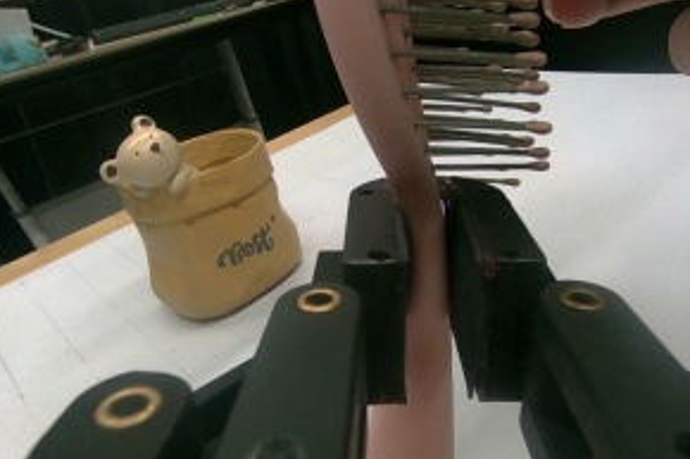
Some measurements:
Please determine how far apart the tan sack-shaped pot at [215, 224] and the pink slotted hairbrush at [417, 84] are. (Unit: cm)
Approx. 18.2 centimetres

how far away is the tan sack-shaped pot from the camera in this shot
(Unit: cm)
Approx. 24.9 centimetres

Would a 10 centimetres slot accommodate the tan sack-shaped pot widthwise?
Yes

